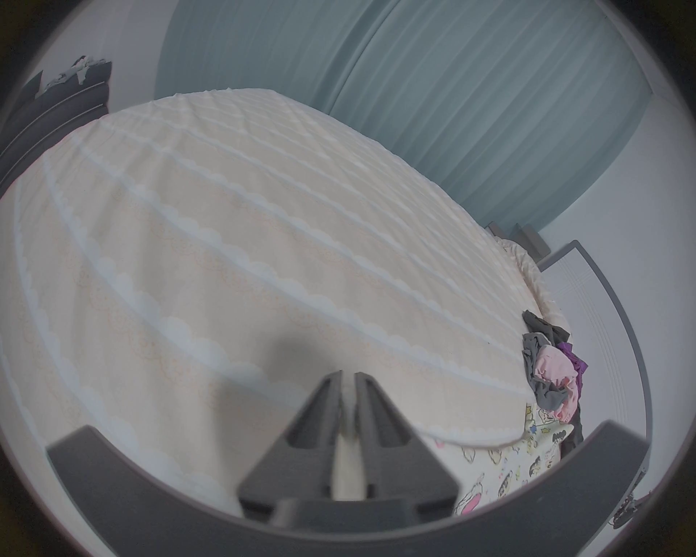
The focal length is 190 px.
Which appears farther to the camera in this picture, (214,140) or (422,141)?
(422,141)

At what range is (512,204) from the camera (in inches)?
40.31

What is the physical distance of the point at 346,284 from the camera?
0.608ft

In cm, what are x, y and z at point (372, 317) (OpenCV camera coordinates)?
(2.4, 3.7, 17.8)

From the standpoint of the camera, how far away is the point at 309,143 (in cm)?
35.6

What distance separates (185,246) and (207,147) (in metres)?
0.20

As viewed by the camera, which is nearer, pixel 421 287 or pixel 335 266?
pixel 335 266

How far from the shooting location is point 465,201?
1077 millimetres

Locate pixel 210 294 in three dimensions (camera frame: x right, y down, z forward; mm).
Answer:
(-98, 12, 117)

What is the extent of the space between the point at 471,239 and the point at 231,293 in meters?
0.68

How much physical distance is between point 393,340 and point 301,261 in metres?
0.12

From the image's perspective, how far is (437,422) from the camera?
0.14m

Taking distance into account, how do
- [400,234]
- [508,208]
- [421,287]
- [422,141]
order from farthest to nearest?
1. [508,208]
2. [422,141]
3. [400,234]
4. [421,287]

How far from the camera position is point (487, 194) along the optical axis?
3.306 feet

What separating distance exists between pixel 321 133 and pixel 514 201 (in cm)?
138.2

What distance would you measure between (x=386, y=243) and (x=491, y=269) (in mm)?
458

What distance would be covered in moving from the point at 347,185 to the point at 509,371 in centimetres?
44.9

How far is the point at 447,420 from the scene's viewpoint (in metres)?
0.15

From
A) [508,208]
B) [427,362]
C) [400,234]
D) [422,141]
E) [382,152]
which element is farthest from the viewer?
[508,208]

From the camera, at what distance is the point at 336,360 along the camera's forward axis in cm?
13.8

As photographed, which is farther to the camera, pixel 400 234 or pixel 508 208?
pixel 508 208

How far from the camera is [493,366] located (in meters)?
0.24

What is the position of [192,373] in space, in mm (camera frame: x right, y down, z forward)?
(-93, 57, 86)
